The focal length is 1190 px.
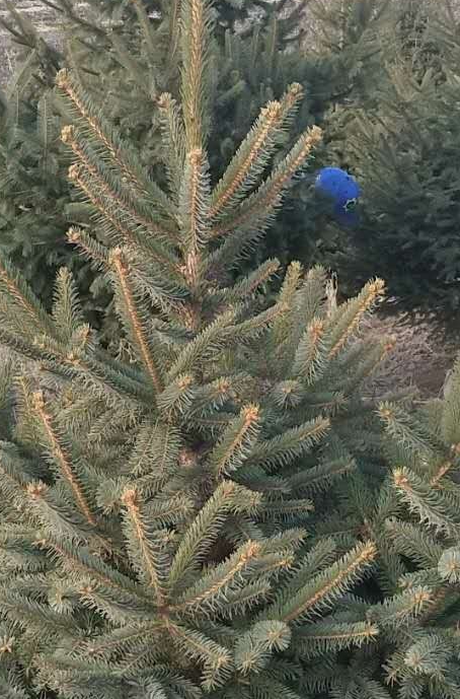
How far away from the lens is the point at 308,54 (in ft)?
23.7

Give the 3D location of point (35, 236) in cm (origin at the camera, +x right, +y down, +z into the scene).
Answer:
(-102, -59, 625)

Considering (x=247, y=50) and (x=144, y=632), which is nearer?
(x=144, y=632)

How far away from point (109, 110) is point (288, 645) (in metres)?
4.34

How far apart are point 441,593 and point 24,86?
5.08 m

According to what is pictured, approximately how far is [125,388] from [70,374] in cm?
16

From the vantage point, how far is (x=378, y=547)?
2.41 meters

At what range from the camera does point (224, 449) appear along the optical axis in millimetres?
2241

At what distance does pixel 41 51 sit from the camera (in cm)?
687

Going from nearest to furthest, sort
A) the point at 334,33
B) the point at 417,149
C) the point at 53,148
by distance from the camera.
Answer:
the point at 53,148, the point at 417,149, the point at 334,33

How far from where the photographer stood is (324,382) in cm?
265

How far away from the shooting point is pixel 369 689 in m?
2.27

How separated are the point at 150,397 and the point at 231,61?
406 centimetres

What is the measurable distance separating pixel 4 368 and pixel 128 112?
372cm

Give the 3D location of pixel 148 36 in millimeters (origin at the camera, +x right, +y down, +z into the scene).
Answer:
(-406, -1551, 5919)

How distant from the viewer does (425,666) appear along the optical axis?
2145 mm

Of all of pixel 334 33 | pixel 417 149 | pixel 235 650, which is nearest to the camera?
pixel 235 650

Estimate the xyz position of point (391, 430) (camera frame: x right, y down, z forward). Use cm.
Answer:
(32, 16, 238)

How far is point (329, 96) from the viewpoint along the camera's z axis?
7087 mm

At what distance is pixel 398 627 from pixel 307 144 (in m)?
0.94

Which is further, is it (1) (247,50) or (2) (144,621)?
(1) (247,50)

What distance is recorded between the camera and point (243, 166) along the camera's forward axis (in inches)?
90.9

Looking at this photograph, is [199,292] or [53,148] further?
[53,148]
